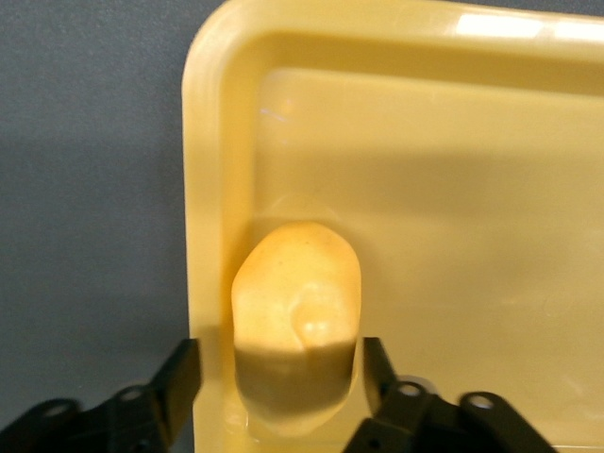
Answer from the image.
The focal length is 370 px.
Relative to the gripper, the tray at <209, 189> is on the left.
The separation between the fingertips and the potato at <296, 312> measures 0.038m.
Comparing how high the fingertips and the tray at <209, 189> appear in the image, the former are lower.
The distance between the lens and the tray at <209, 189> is 0.146m.
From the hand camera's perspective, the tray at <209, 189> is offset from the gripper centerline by 0.080m up.
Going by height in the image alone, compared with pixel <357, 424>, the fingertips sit higher.
